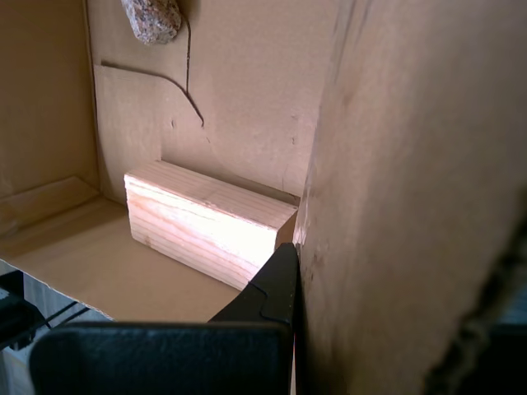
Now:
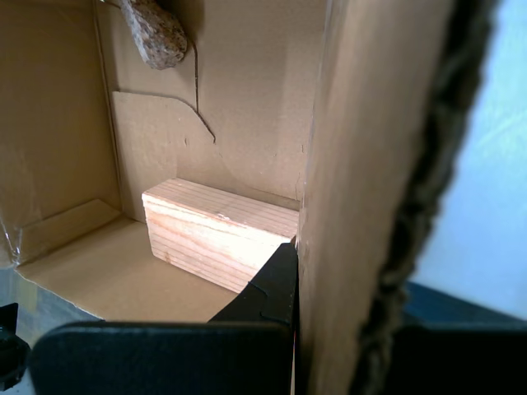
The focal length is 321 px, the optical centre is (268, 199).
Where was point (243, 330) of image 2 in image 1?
on the gripper
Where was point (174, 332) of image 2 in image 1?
on the gripper
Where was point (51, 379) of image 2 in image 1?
on the gripper
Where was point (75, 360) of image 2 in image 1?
on the gripper
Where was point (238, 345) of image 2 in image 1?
on the gripper
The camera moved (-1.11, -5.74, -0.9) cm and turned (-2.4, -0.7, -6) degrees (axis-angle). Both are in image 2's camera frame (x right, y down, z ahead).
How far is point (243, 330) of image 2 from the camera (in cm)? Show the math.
Match in image 1: it moves with the camera, so can't triangulate
Depth: about 3.4 cm
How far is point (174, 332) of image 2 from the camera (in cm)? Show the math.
Match in image 1: it moves with the camera, so can't triangulate
Depth: about 3.4 cm
